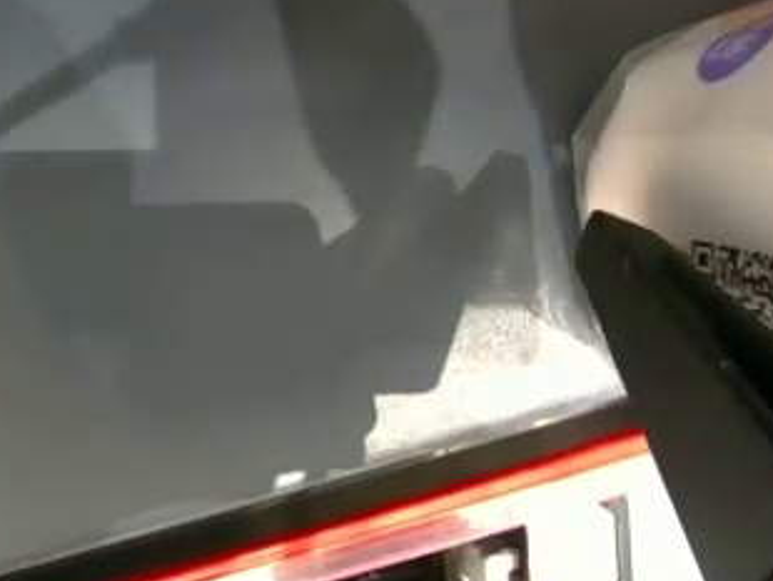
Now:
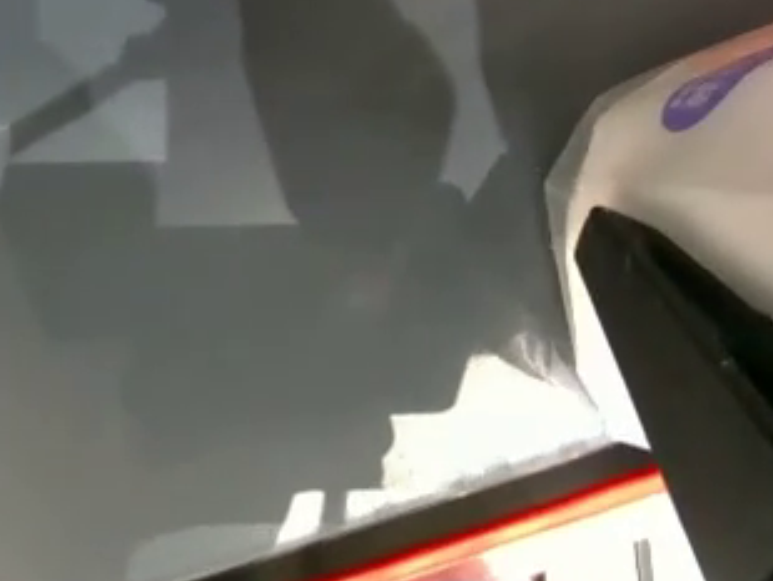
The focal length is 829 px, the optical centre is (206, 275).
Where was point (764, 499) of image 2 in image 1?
on the gripper
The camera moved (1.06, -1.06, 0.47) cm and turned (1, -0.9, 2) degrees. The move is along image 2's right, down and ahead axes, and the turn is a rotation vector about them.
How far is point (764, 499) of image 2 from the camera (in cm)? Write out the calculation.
Same point in image 1: it moves with the camera, so can't triangulate
Depth ≈ 8.6 cm
